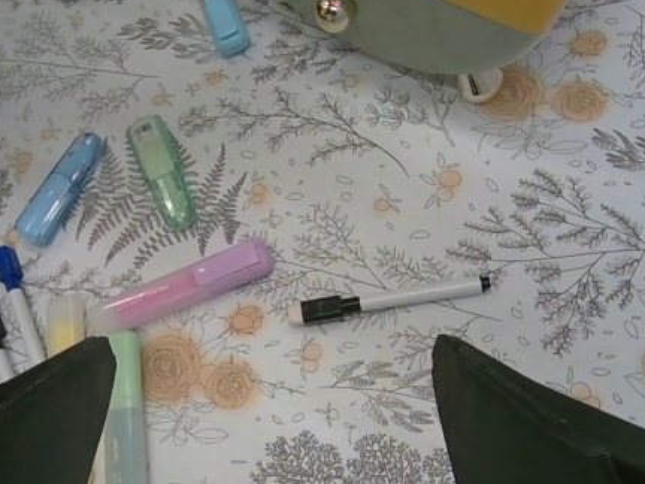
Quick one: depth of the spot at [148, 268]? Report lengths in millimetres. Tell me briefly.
Depth: 369 mm.

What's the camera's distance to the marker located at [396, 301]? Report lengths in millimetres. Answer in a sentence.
I'd estimate 331 mm.

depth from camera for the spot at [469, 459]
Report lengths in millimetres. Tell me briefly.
122 mm or so.

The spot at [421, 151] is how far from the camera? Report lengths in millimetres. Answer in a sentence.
It's about 365 mm away.

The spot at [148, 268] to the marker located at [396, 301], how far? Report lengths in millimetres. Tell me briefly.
Roughly 158 mm.

